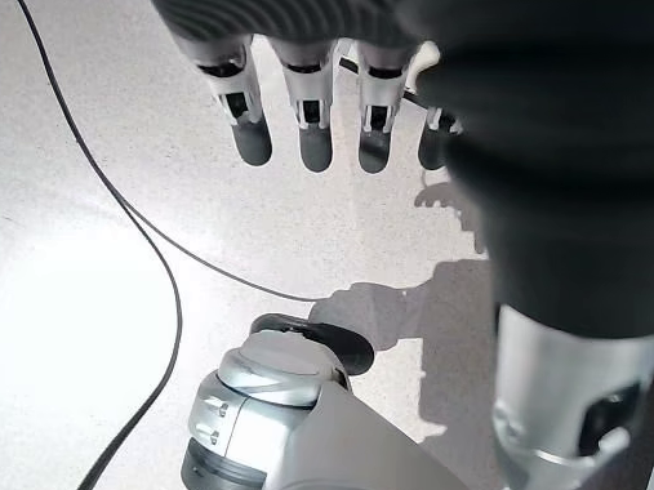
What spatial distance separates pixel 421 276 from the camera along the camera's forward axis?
0.622 meters

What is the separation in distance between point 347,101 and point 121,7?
35.3 cm

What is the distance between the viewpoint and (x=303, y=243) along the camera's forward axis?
0.607 m

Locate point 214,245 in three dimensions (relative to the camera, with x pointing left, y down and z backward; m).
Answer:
(0.164, 0.002, -0.586)

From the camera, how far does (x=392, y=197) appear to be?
632mm

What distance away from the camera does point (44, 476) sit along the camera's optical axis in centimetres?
50.9

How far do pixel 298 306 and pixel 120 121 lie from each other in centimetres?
36.6

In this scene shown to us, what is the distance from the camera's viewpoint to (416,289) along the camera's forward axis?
0.619 m

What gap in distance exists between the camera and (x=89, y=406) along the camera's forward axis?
1.718 feet

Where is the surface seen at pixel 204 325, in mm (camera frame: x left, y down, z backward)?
(174, 115, -562)

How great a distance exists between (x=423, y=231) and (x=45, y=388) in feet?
1.883

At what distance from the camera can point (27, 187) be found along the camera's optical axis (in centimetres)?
56.4

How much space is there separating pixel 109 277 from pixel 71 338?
9.2 cm

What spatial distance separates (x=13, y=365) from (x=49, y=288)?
0.355ft

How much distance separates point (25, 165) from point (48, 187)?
1.69 inches

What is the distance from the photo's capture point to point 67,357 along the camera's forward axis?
1.743 ft

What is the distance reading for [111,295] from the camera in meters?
0.548

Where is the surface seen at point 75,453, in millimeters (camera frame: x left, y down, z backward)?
(327, 272, -515)
